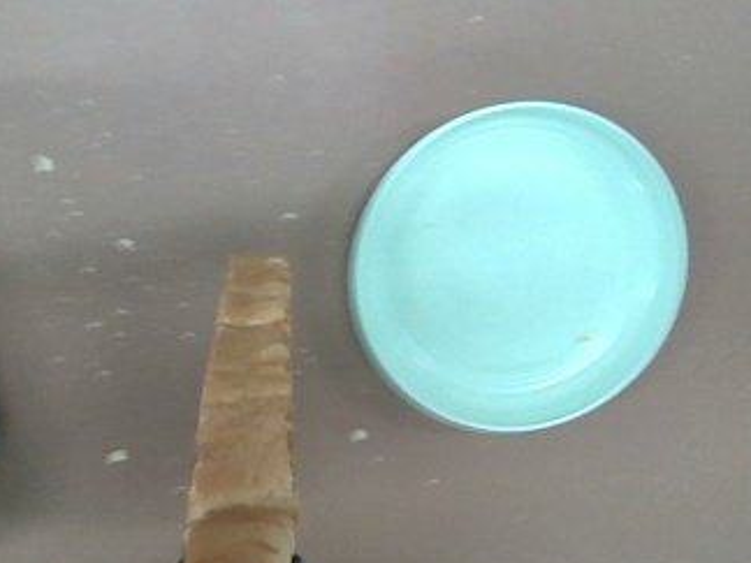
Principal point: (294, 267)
- What translation vector, in mm, points from the camera to the bread slice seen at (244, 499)? Axes: x right, y down, z forward.
= -8, 36, 140
